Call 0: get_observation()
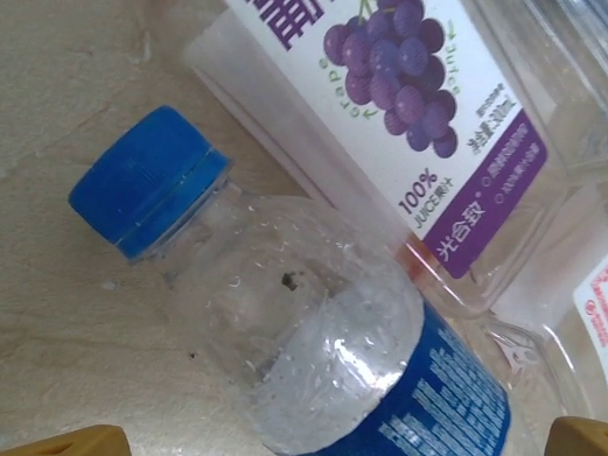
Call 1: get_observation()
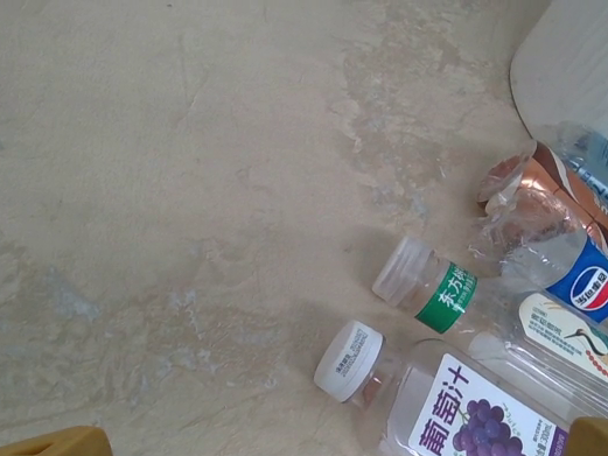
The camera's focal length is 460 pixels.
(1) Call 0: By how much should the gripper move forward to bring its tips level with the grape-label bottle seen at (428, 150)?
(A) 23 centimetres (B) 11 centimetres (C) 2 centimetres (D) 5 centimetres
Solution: D
